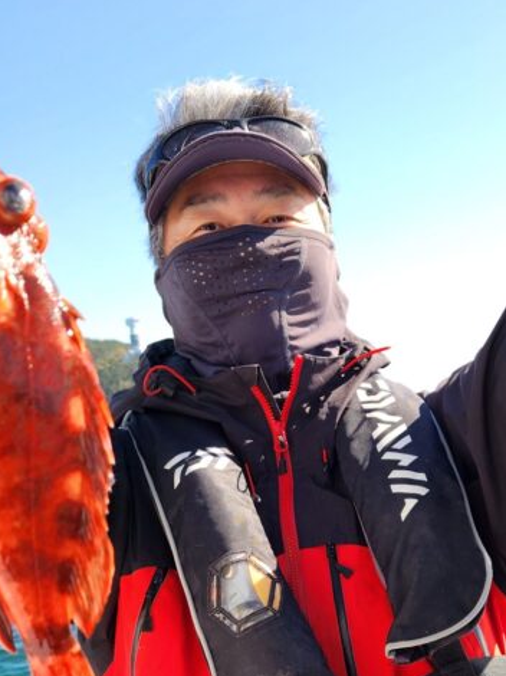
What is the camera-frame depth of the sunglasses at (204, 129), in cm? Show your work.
Opposite edges: (147, 158), (327, 159)
Actual size parallel to the image plane ≈ 17.8 cm
Size in pixels = sqrt((327 - 147)^2 + (159 - 158)^2) = 180 px
Focal length ≈ 940 px
Depth = focal length * actual size / size in pixels = 940 * 17.8 / 180 = 93.0 cm
